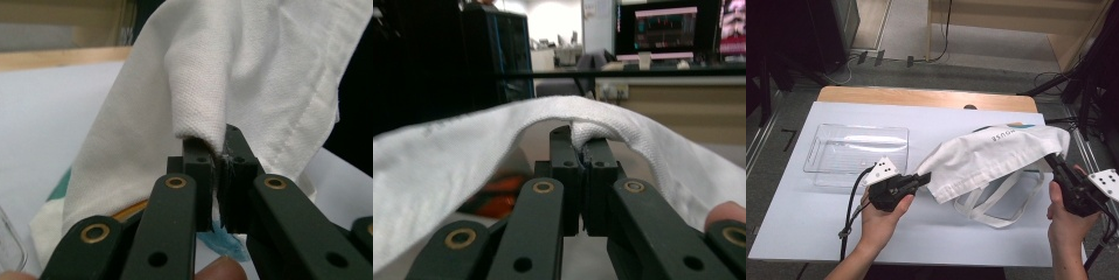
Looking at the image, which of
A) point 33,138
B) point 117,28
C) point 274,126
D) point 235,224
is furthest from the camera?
point 117,28

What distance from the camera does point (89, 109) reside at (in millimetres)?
341

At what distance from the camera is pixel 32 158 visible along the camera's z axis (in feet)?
0.824

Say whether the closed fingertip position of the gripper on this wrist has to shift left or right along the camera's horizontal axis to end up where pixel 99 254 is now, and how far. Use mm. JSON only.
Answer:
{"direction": "left", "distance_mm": 27}

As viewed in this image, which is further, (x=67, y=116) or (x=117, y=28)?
(x=117, y=28)

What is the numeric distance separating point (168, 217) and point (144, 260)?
1.4 centimetres

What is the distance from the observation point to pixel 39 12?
1395 mm

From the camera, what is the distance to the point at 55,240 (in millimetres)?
197

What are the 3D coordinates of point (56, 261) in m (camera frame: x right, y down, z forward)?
(-0.026, 0.025, 0.051)

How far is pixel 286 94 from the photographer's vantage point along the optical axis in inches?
6.68

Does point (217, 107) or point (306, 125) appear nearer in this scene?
point (217, 107)

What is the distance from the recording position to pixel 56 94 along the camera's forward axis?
345 millimetres

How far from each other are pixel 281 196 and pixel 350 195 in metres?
0.361

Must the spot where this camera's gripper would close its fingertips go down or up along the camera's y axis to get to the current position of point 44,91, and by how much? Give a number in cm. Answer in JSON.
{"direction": "up", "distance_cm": 6.8}

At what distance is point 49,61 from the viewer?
449 millimetres

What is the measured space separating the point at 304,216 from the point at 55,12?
1.783 m

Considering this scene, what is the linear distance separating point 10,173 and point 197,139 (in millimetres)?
216

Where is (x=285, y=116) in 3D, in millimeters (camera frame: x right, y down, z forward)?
(66, -16, 170)

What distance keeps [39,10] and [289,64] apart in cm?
165.4

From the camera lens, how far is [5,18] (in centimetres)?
128.8

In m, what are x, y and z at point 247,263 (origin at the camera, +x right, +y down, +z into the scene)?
(0.055, 0.112, 0.228)

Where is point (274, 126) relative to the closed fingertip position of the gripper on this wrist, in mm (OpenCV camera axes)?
(49, -11, 56)

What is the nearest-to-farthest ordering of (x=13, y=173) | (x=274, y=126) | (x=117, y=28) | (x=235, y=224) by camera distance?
(x=235, y=224) < (x=274, y=126) < (x=13, y=173) < (x=117, y=28)

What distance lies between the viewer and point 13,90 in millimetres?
323

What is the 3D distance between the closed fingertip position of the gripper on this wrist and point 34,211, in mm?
178

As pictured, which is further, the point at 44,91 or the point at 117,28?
the point at 117,28
